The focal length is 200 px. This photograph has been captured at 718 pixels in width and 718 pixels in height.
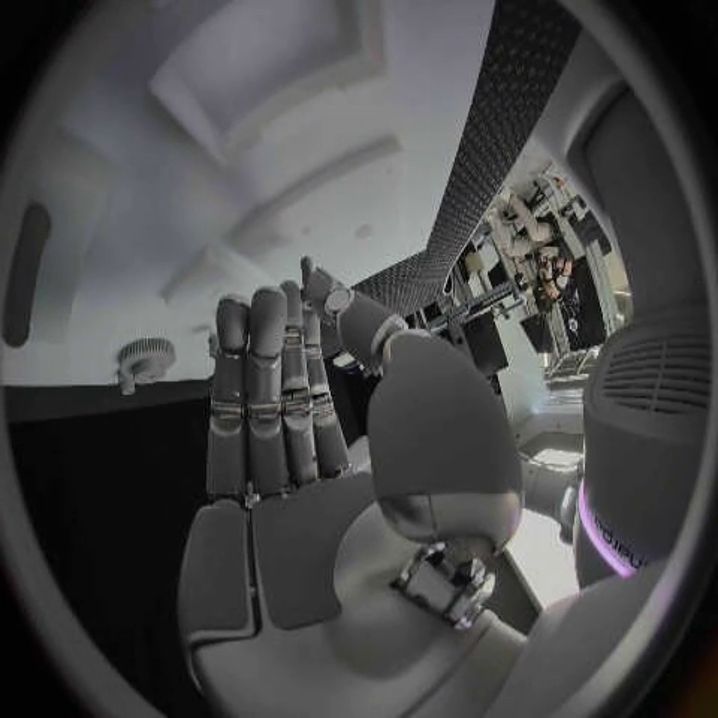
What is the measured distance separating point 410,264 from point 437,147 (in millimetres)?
178

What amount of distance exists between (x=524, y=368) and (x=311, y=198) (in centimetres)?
400.9

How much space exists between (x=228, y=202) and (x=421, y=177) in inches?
5.14

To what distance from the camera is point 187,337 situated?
164 millimetres

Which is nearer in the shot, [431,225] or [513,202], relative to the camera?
[431,225]

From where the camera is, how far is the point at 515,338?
2756 mm

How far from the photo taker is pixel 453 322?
114.2 centimetres

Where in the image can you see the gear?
(145, 358)

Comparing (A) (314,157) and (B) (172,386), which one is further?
(B) (172,386)

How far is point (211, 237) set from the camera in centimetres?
9.2

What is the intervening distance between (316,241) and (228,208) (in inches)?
2.74

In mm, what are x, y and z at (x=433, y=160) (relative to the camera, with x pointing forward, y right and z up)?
(110, 56, 112)

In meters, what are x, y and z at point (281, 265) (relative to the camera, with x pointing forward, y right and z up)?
(0.148, -0.057, 0.059)

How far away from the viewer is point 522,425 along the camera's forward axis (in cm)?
295.3

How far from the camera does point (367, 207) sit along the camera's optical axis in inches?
5.08

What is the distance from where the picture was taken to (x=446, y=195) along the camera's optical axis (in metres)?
0.16

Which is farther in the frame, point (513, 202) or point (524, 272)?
point (524, 272)

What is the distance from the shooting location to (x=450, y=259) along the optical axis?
331mm
